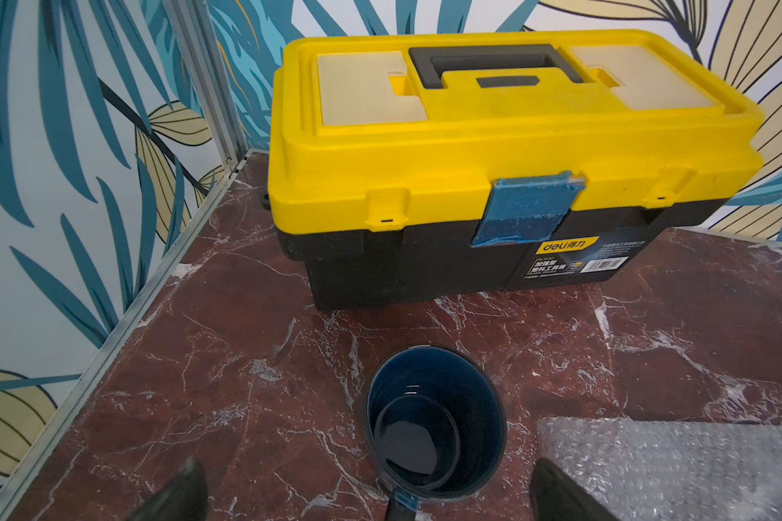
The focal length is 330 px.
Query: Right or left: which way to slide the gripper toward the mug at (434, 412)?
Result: Right
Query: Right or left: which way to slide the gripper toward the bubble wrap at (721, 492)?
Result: Right
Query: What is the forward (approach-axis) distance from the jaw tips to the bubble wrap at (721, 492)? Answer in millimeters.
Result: 101 millimeters
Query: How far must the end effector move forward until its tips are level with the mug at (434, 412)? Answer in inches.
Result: 6 inches
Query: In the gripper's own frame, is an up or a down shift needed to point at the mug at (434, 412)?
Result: Down
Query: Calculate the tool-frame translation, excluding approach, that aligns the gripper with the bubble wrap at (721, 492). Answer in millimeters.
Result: Right 286 millimeters, down 166 millimeters
